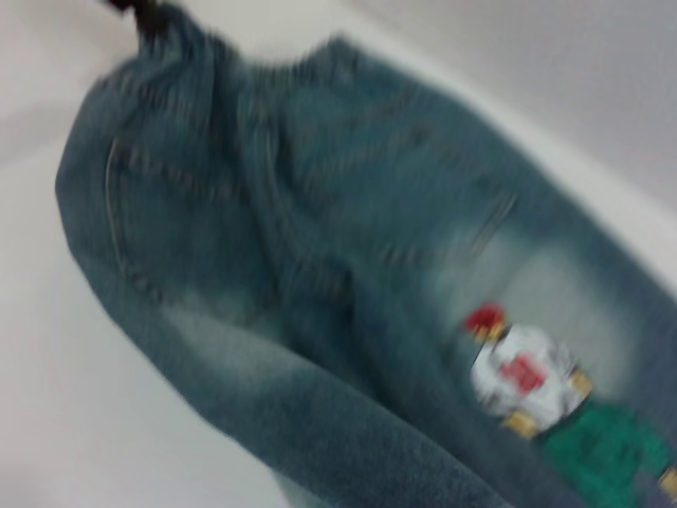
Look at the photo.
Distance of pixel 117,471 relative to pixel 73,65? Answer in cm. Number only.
44.1
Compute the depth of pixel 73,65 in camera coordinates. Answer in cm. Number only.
62.3
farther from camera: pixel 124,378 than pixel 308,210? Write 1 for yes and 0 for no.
0
